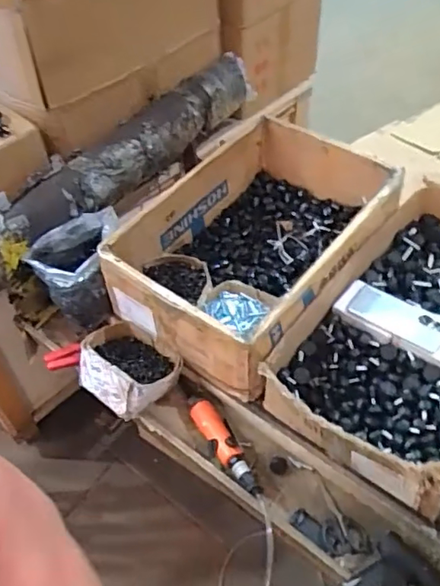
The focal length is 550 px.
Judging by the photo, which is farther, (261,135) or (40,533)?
(261,135)

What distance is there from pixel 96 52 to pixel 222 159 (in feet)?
1.111

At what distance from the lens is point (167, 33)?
1.238 meters

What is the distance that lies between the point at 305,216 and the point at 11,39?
71.2 cm

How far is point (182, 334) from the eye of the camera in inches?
37.35

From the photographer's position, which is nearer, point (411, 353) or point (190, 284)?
point (411, 353)

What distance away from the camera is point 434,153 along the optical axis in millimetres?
2357

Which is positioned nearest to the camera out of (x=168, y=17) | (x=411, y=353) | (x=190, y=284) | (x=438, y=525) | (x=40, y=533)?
(x=40, y=533)

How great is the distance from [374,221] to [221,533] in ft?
3.031

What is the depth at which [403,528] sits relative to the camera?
85.9 centimetres

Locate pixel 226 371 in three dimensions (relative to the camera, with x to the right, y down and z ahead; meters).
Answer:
(0.011, 0.133, 0.944)

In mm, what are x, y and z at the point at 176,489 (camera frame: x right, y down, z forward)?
(-123, 551, 1559)

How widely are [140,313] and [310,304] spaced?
1.007 feet

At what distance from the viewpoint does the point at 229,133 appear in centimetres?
151.5

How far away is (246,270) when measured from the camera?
3.785 ft

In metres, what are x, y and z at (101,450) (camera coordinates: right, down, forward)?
(-0.352, 0.469, 1.641)

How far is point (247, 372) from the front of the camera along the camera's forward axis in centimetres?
91.9

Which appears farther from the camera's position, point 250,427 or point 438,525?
point 250,427

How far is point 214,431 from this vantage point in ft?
3.120

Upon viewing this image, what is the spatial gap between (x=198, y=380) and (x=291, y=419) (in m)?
0.209

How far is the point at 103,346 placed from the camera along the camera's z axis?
102.1cm

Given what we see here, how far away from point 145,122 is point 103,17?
223 millimetres

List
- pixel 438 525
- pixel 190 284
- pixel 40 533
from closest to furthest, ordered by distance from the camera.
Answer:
pixel 40 533 → pixel 438 525 → pixel 190 284
